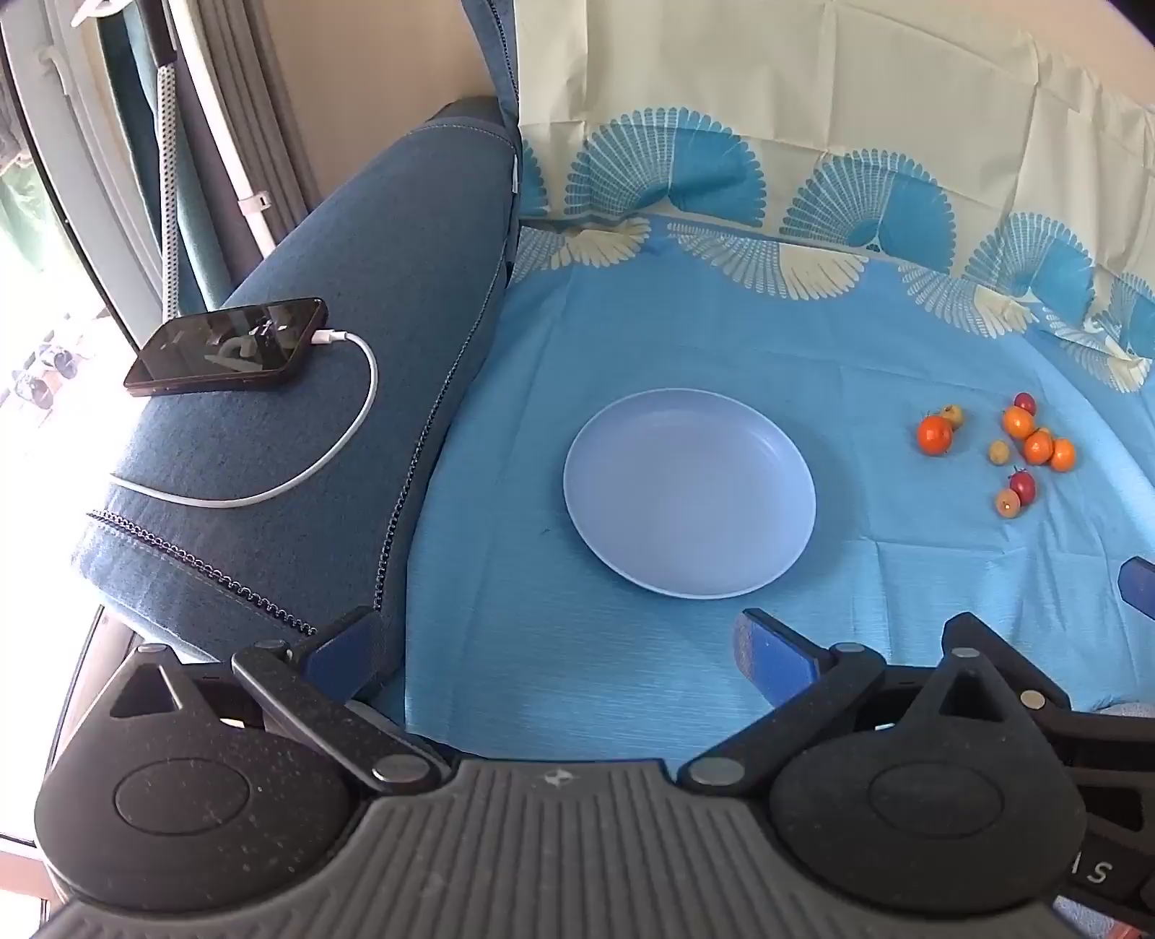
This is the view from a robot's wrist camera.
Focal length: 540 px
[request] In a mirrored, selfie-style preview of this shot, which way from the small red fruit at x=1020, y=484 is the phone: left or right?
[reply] Right
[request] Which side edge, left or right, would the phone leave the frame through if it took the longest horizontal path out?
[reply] Right
